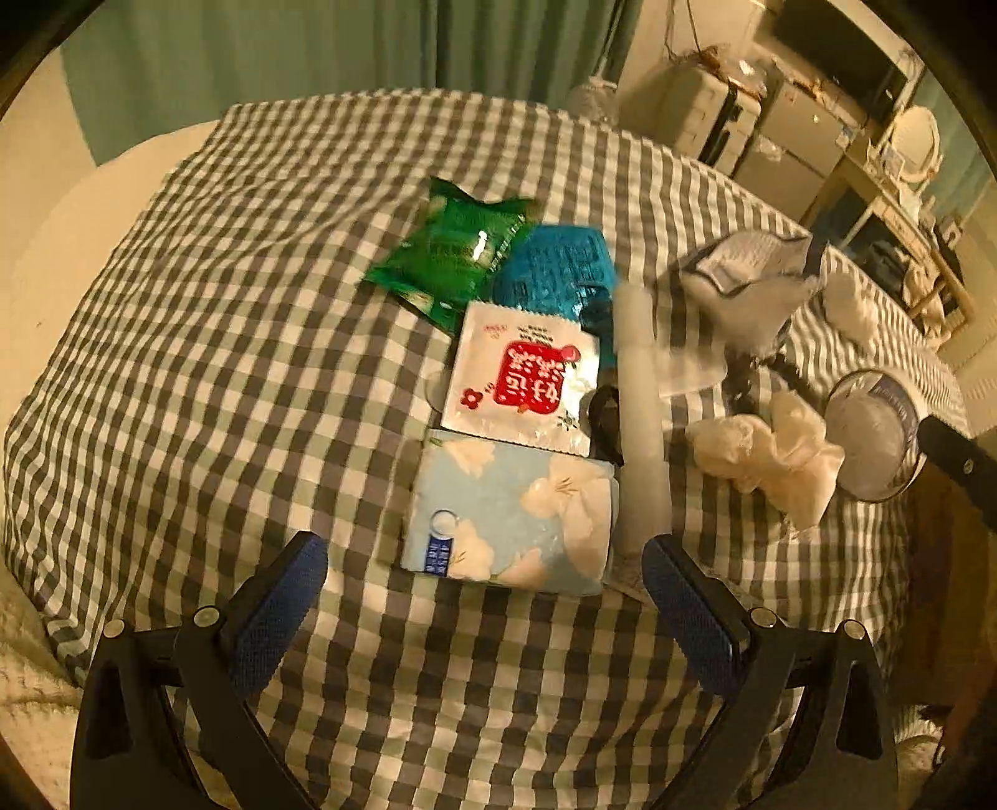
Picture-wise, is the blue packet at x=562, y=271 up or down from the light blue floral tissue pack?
up
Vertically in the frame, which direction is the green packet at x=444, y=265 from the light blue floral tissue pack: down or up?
up
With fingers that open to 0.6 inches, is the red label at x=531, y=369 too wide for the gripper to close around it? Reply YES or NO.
YES
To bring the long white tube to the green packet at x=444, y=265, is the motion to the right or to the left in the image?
left
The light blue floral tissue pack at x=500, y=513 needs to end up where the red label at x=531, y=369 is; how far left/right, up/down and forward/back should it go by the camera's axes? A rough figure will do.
right: 1 inch; up: 2 inches; forward: 1 inch
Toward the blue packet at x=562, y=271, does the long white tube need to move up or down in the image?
up
